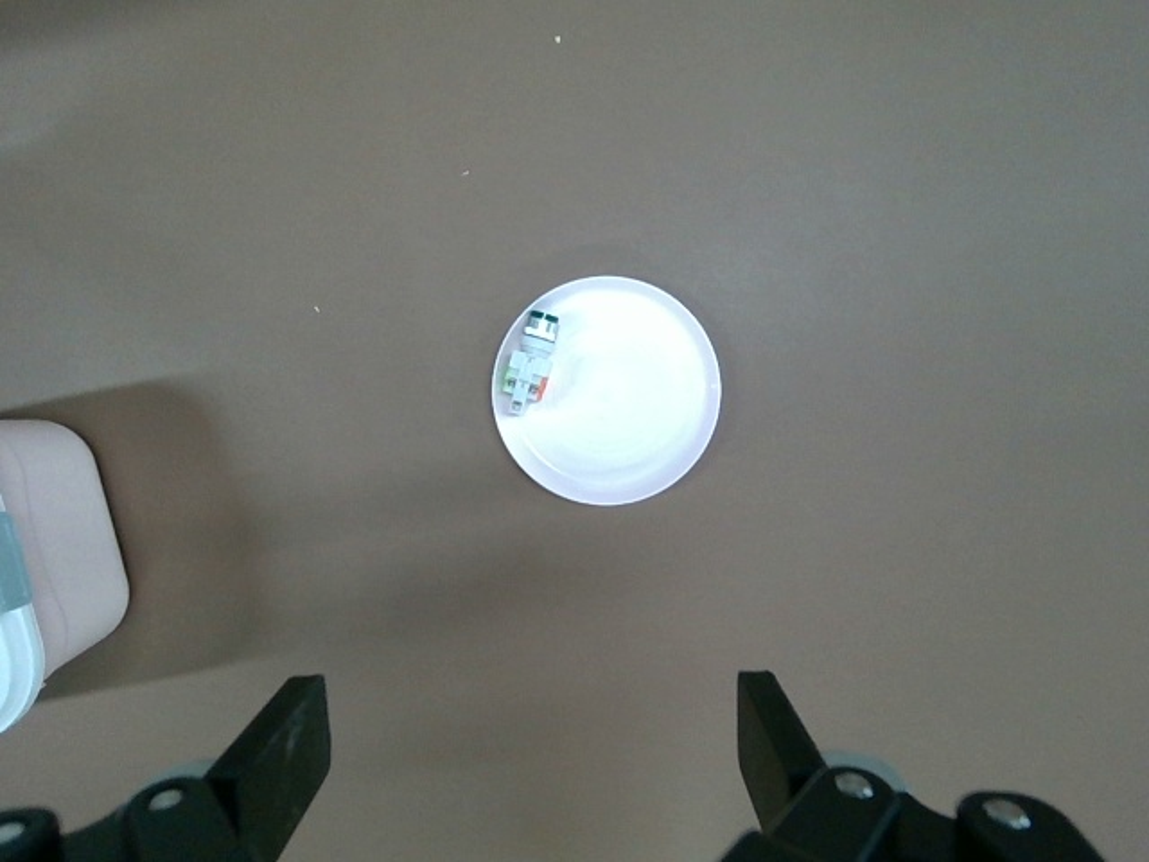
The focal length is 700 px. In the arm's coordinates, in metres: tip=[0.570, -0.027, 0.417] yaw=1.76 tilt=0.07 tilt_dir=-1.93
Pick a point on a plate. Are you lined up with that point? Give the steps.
Plate: at (620, 426)
Going straight down, the gripper lands at: (590, 464)
Offset right in the picture ~ 0.025 m
Offset up in the picture ~ 0.031 m
Picture right, in the arm's axes = (cos(yaw), sin(yaw)) = (cos(1.76), sin(1.76)) = (-0.188, 0.982)
Picture up, in the arm's axes = (-sin(yaw), cos(yaw)) = (-0.982, -0.188)
Move = offset right * picture right + offset up * picture up = 0.025 * (-0.188, 0.982) + 0.031 * (-0.982, -0.188) = (-0.035, 0.019) m
Goal = tip + move = (0.570, -0.027) + (-0.035, 0.019) = (0.535, -0.008) m
Distance to move = sqrt((-0.035)**2 + 0.019**2) = 0.040 m
Lined up (within 0.02 m)? 0.040 >= 0.02, so no
